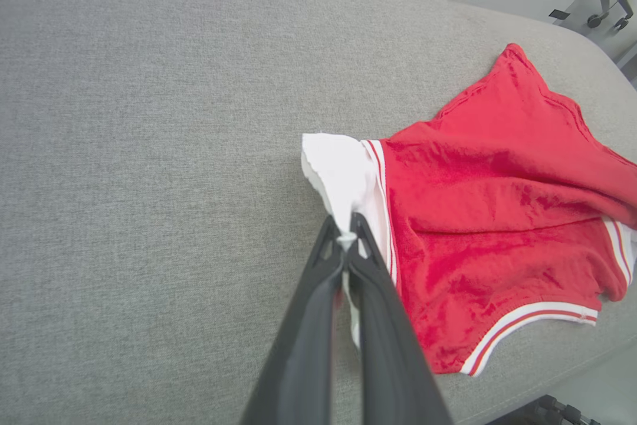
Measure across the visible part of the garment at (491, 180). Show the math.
Actual size ~ 22.6 cm
Edge pixels: (447, 104), (575, 321)
Size in pixels = sqrt((575 - 447)**2 + (321 - 104)**2) = 252 px
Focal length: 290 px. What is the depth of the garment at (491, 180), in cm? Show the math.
Depth = focal length * actual size / size in pixels = 290 * 22.6 / 252 = 26.0 cm
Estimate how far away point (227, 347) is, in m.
0.17
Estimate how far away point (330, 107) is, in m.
0.25
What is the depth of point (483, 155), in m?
0.24
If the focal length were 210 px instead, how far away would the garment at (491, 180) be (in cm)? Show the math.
Depth = focal length * actual size / size in pixels = 210 * 22.6 / 252 = 18.8 cm
